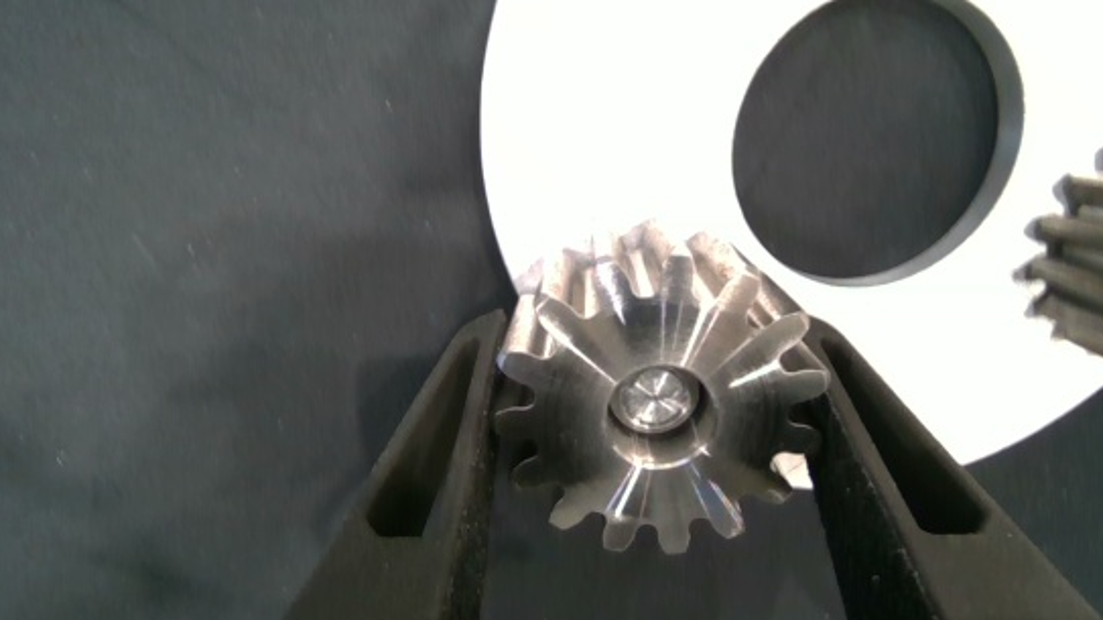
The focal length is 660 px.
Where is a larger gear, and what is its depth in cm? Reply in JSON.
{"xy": [655, 397], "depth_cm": 9.9}
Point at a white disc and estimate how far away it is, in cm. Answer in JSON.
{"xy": [594, 141], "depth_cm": 11.7}
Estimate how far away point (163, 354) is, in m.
0.145
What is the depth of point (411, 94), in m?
0.125
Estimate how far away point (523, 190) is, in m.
0.119
